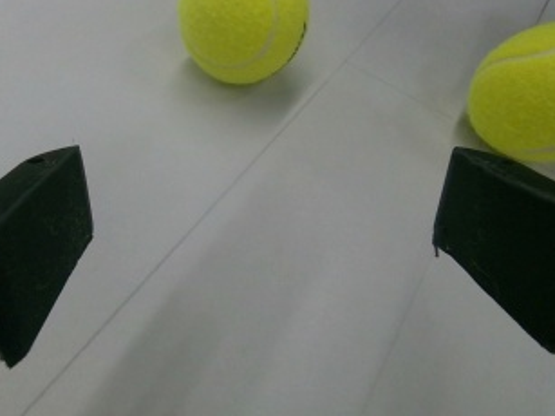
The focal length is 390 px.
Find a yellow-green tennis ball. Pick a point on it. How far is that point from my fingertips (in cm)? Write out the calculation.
Where the fingertips would meet: pixel (255, 181), depth ≈ 10.8 cm
Yellow-green tennis ball: pixel (546, 85), depth ≈ 17.1 cm
Ahead = object depth - fingertip depth = 17.1 - 10.8 = 6.3 cm
Right of the fingertips ≈ 13.1 cm
Down from the fingertips ≈ -4.5 cm
Total distance = sqrt(ahead^2 + right^2 + down^2) = sqrt(6.3^2 + 13.1^2 + (-4.5)^2) = 15.2 cm
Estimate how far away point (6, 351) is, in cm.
6.7
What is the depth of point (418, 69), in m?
0.251
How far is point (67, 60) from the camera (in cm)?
21.7
